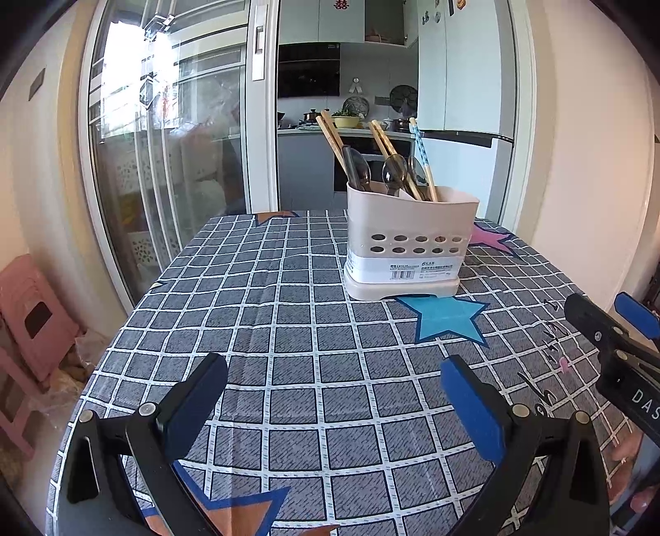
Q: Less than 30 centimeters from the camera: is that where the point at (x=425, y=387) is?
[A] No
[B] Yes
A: [B] Yes
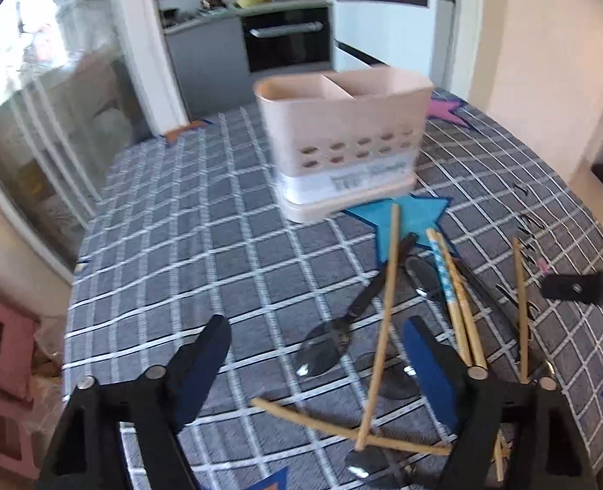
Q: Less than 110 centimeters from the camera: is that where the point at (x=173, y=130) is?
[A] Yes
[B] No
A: [A] Yes
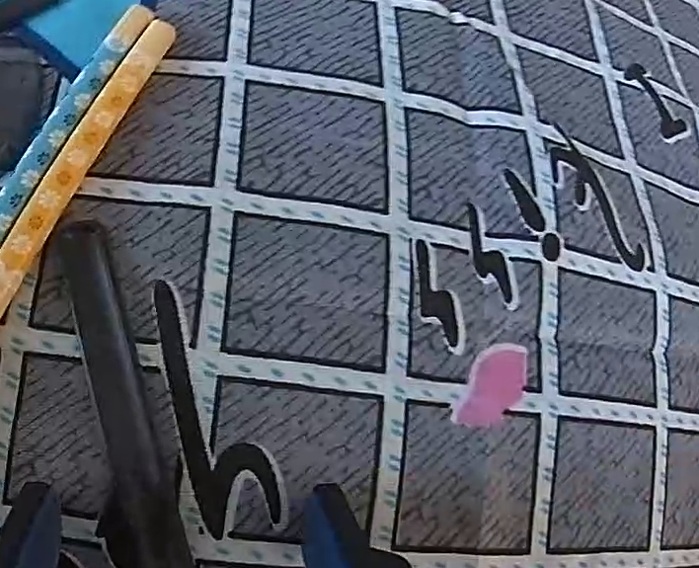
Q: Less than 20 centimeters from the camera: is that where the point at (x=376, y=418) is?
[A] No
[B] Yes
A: [B] Yes
